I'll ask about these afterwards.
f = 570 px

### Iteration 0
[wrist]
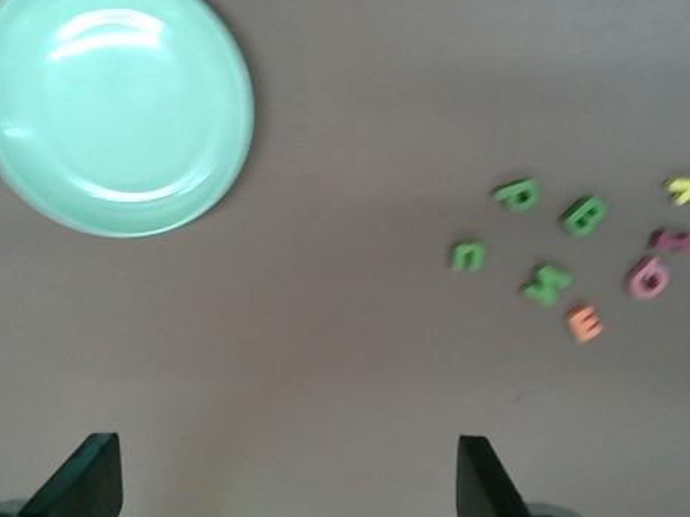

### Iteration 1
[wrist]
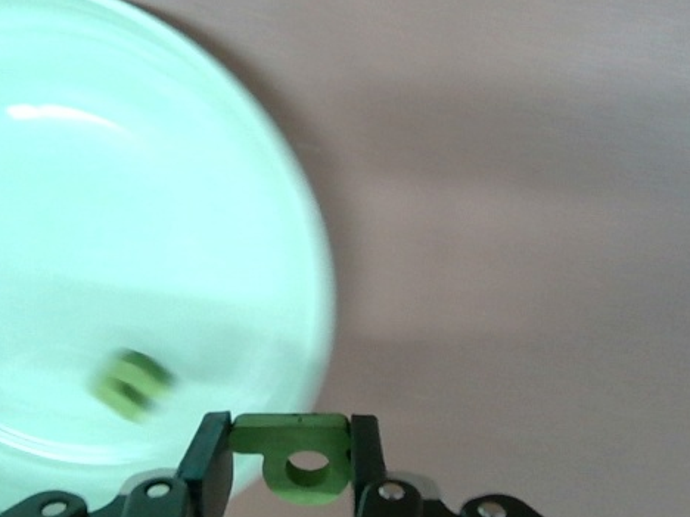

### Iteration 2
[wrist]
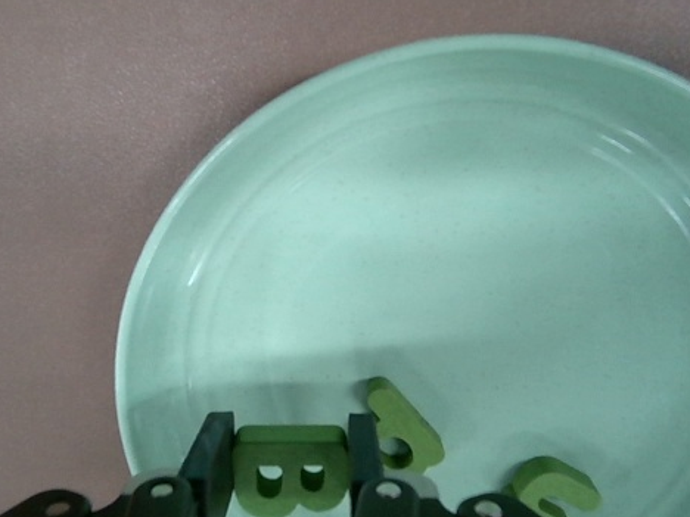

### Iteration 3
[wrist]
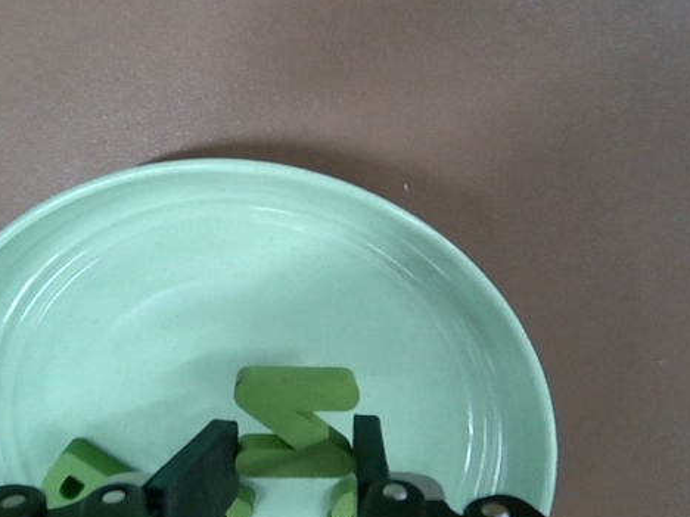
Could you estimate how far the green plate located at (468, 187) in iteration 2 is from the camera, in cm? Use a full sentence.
Looking through the camera, the green plate located at (468, 187) in iteration 2 is about 16.6 cm away.

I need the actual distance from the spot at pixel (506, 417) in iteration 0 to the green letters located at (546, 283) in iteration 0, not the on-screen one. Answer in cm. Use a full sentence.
The vector from the spot at pixel (506, 417) in iteration 0 to the green letters located at (546, 283) in iteration 0 has a length of 15.1 cm.

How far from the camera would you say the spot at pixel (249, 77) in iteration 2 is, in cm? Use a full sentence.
From the lens, the spot at pixel (249, 77) in iteration 2 is about 16.4 cm away.

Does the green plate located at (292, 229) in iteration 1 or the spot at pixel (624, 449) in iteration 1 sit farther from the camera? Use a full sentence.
Between the green plate located at (292, 229) in iteration 1 and the spot at pixel (624, 449) in iteration 1, the greater distance from the camera belongs to the spot at pixel (624, 449) in iteration 1.

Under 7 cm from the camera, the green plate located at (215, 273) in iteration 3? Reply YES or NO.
NO

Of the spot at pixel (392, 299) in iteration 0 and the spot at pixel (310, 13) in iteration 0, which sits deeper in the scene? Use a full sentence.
Looking at the spot at pixel (392, 299) in iteration 0 and the spot at pixel (310, 13) in iteration 0, the one further back is the spot at pixel (392, 299) in iteration 0.

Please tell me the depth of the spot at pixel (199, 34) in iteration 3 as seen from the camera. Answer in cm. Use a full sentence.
The distance between the lens and the spot at pixel (199, 34) in iteration 3 is 16.6 cm.

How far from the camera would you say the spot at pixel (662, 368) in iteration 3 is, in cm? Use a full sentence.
The range from the camera to the spot at pixel (662, 368) in iteration 3 is 20.0 cm.

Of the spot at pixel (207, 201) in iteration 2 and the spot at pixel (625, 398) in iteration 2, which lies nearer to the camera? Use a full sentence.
Between the spot at pixel (207, 201) in iteration 2 and the spot at pixel (625, 398) in iteration 2, the one closer to the camera is the spot at pixel (207, 201) in iteration 2.

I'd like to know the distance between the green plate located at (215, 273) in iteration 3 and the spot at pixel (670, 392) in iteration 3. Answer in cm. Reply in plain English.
Straight-line distance, the green plate located at (215, 273) in iteration 3 to the spot at pixel (670, 392) in iteration 3: 16.1 cm.

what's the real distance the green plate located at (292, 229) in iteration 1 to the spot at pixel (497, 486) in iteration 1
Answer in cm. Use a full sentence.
The direct distance between the green plate located at (292, 229) in iteration 1 and the spot at pixel (497, 486) in iteration 1 works out to 14.2 cm.

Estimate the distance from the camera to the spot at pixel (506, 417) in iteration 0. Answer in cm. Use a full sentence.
From where the picture was taken, the spot at pixel (506, 417) in iteration 0 is about 57.8 cm away.

